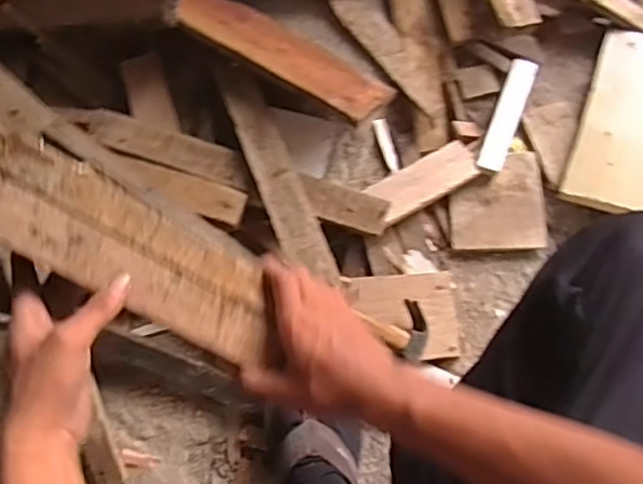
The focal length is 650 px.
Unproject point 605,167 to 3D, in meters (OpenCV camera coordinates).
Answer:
(0.356, -0.092, 0.808)

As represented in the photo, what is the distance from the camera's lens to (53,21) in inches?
31.56

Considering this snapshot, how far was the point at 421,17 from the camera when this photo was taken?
87.8cm

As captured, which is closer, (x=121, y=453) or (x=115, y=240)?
(x=115, y=240)

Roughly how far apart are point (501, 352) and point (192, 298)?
11.18 inches

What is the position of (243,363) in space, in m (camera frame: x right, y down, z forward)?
(-0.061, 0.095, 0.508)

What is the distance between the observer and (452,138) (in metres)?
0.857

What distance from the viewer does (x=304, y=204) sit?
2.469ft

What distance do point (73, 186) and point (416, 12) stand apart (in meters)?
0.586

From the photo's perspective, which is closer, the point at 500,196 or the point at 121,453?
the point at 121,453

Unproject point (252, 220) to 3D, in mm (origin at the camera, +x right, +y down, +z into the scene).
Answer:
(-83, -25, 780)

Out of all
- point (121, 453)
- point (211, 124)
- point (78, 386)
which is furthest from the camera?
point (211, 124)

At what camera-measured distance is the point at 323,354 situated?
0.489 metres

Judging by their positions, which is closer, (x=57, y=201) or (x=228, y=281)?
(x=57, y=201)

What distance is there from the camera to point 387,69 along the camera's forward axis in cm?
85.1

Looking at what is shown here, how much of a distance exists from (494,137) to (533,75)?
0.345ft

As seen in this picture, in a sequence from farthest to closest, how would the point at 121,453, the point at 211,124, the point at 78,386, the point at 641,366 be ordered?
the point at 211,124 → the point at 121,453 → the point at 641,366 → the point at 78,386

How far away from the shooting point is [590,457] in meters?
0.368

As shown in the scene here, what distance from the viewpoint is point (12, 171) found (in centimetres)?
44.5

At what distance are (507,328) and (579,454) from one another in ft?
0.730

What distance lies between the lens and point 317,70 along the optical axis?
0.788 meters

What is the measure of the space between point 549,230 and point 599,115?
0.166 m

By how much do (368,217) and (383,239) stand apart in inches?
2.09
